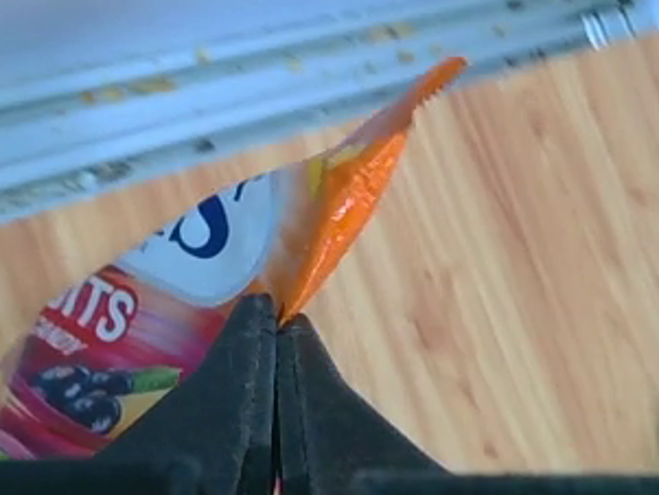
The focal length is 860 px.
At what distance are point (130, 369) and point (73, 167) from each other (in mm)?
212

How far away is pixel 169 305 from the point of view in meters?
0.151

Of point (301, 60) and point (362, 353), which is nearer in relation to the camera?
point (362, 353)

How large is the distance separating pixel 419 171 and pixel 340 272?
0.074m

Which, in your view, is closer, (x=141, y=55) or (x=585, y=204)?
(x=141, y=55)

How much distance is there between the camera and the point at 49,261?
1.057 ft

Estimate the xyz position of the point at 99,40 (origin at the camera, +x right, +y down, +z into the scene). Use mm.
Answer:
(-96, -86, 349)

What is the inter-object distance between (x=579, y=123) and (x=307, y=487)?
0.470 meters

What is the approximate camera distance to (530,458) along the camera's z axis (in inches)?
17.47

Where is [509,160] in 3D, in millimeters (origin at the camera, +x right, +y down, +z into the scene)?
(97, -47, 472)

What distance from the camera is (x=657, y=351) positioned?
0.514 metres

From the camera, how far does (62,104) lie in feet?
1.176

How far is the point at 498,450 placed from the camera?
17.01 inches

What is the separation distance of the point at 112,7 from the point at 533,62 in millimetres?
275

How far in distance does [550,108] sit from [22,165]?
0.990 ft

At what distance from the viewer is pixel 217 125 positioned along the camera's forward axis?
38.4cm

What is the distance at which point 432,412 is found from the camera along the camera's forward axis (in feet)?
1.353

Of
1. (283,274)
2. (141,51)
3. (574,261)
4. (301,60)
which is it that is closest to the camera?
(283,274)

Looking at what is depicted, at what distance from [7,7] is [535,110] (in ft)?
1.014

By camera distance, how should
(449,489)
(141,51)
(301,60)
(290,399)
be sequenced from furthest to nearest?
(301,60), (141,51), (290,399), (449,489)

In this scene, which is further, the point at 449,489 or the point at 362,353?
the point at 362,353

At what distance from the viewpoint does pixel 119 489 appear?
3.4 cm

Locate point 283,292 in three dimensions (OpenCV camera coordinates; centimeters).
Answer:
(-0.8, 0.7, 14.0)
